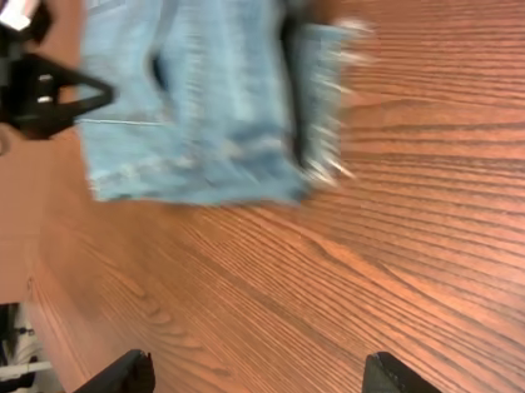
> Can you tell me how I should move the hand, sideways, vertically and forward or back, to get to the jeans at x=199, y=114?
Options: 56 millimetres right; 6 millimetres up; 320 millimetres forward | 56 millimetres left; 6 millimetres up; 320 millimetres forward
56 millimetres left; 6 millimetres up; 320 millimetres forward
